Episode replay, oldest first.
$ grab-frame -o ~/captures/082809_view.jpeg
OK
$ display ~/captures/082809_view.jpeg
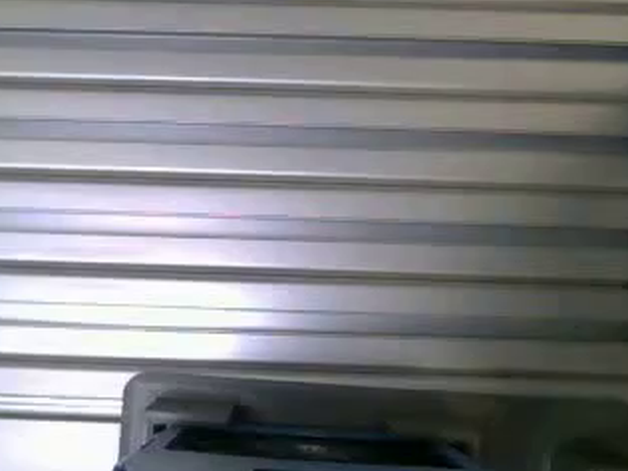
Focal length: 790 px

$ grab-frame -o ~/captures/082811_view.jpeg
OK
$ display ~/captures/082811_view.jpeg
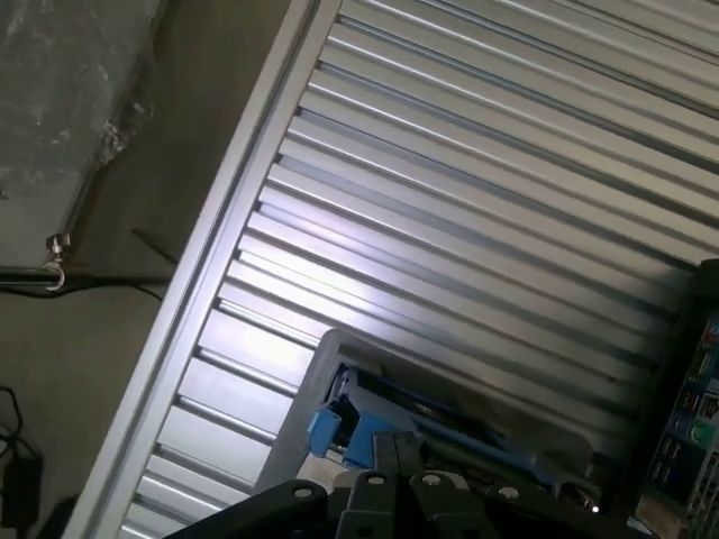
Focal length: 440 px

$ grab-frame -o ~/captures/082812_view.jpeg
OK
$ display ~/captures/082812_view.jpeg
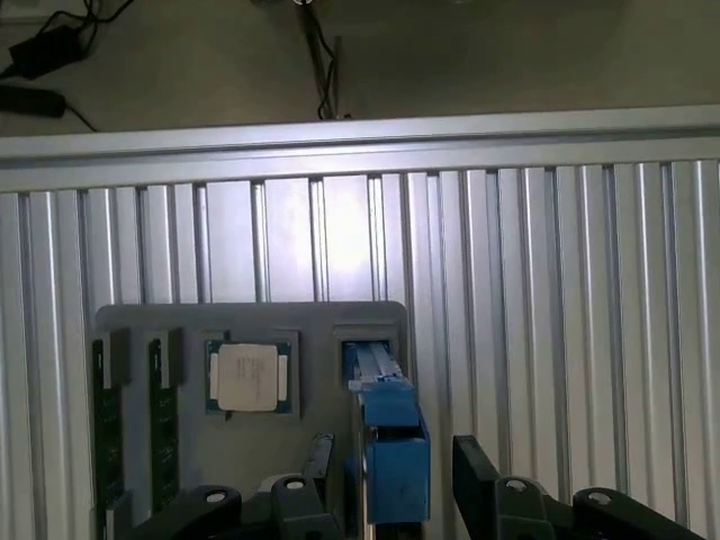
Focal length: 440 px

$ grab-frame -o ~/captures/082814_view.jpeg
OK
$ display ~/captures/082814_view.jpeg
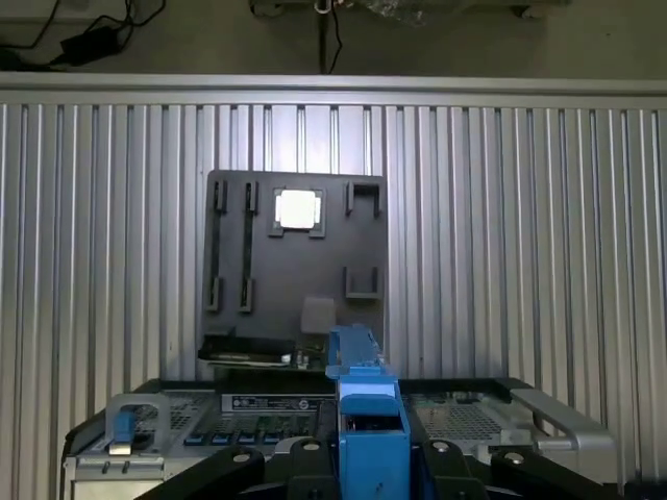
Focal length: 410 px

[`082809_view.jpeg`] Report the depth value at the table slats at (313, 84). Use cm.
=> I'd say 33.7 centimetres.
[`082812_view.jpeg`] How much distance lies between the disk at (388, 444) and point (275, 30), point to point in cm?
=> Looks like 123.0 centimetres.
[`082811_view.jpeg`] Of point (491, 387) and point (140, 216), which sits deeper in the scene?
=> Point (140, 216) is further.
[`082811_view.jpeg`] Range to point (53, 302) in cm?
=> Estimated at 118.3 centimetres.
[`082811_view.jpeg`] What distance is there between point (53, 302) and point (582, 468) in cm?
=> About 131.5 centimetres, straight-line.
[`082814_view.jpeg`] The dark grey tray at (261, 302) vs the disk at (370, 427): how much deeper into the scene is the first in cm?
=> Estimated 34.2 centimetres.
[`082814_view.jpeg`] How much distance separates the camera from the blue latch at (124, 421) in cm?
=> Looks like 30.3 centimetres.
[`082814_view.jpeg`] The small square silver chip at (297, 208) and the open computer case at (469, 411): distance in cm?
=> roughly 27.1 centimetres
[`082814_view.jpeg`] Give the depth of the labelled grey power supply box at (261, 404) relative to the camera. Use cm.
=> The camera is 44.4 centimetres from the labelled grey power supply box at (261, 404).
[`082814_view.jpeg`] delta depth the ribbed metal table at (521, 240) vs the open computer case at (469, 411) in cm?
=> 9.5 centimetres.
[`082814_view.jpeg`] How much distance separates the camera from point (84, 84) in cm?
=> About 47.2 centimetres from the camera.
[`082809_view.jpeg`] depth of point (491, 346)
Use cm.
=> The depth is 33.0 centimetres.
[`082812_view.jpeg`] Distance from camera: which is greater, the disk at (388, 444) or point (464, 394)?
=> Point (464, 394), it's more distant.
